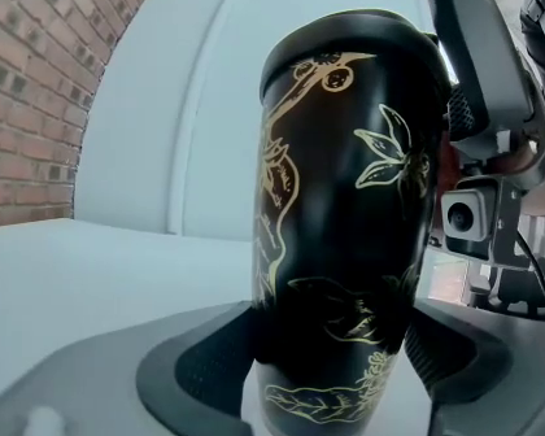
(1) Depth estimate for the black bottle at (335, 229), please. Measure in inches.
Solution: 2.7 in
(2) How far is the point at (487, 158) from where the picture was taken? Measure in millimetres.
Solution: 69 mm
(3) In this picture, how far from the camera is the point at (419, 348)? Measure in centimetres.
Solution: 7.4 cm
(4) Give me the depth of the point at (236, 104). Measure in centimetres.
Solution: 56.6 cm
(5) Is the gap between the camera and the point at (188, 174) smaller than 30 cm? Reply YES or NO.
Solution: NO
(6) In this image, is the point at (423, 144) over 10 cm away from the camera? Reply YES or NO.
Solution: NO
